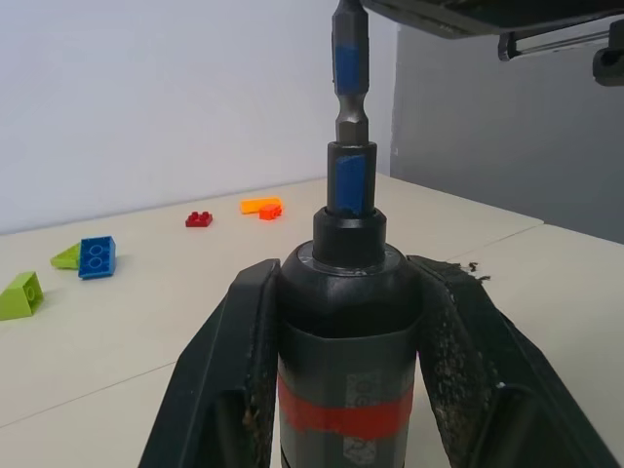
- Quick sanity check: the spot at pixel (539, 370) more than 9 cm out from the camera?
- no
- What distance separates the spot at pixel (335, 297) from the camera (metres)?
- 0.078 m
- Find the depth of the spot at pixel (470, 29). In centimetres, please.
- 8.0 cm
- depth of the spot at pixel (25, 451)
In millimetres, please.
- 216 mm
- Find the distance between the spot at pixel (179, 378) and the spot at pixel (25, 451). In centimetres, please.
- 23.1 cm
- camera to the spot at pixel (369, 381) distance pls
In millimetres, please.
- 80 mm
